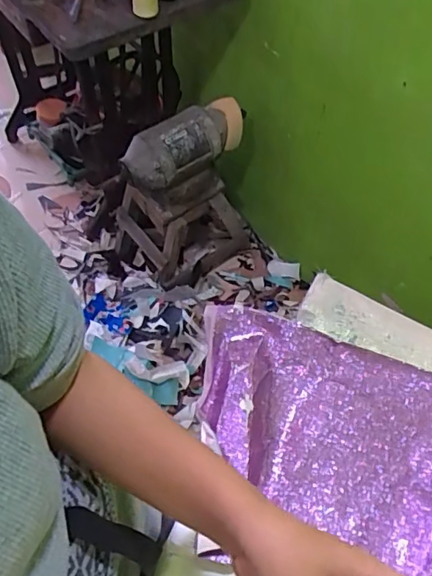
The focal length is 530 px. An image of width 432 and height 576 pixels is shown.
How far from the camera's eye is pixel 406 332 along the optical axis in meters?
0.635

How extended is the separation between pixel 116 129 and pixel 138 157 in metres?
0.350

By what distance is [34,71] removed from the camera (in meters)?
1.838

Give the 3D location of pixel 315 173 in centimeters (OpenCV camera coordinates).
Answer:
(25.8, -29.5, 137.6)

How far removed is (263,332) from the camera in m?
0.598

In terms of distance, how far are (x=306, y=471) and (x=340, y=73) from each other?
90.1 cm

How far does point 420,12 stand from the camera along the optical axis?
89.4 centimetres

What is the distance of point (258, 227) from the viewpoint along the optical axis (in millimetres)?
1607

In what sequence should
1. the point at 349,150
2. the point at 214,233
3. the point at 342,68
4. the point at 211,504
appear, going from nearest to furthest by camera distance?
the point at 211,504 → the point at 342,68 → the point at 349,150 → the point at 214,233

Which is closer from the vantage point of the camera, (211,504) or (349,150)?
(211,504)

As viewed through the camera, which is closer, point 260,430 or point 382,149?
point 260,430

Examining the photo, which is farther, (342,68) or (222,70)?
(222,70)

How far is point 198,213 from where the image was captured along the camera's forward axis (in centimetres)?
133.0

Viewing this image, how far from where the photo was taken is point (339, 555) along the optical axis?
1.015 feet

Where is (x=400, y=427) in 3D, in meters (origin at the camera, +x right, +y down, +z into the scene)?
(0.200, 0.151, 0.574)

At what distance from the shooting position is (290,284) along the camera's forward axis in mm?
1537

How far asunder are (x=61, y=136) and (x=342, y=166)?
2.902 feet

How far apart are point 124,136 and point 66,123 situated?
28.8 cm

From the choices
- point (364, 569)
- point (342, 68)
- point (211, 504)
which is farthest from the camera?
point (342, 68)

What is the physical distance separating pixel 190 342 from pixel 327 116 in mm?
659

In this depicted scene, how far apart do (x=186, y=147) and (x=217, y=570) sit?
0.881 m

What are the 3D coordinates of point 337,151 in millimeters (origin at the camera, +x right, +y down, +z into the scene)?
(296, -332, 1289)

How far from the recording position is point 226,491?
33.9 cm
